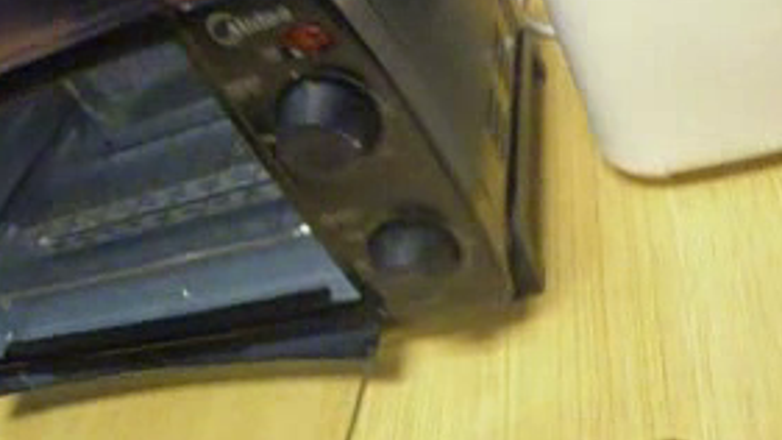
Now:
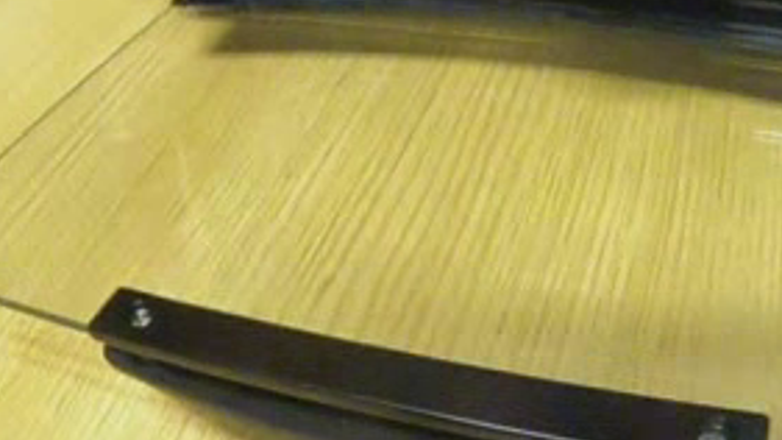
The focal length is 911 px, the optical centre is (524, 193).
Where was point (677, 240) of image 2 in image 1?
out of view
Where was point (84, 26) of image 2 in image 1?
out of view
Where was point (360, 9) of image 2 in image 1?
[56, 382]
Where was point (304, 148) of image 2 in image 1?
out of view
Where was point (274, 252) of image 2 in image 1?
out of view
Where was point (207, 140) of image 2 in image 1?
out of view
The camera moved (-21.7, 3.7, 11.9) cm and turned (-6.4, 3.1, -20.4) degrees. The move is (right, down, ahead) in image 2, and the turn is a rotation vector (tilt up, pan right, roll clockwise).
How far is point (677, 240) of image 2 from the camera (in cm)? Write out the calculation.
In image 1: out of view, so can't triangulate
Depth by eye ≈ 22.7 cm
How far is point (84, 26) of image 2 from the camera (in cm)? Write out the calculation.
In image 1: out of view, so can't triangulate
Depth by eye ≈ 31.3 cm
